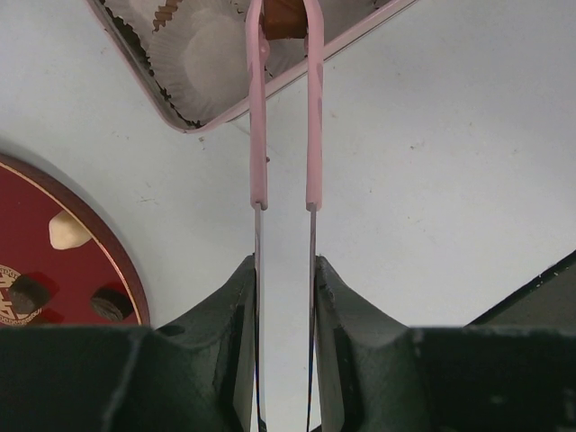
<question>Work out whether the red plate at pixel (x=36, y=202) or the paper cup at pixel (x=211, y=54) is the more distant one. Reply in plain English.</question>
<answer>Between the red plate at pixel (x=36, y=202) and the paper cup at pixel (x=211, y=54), the object deeper in the scene is the red plate.</answer>
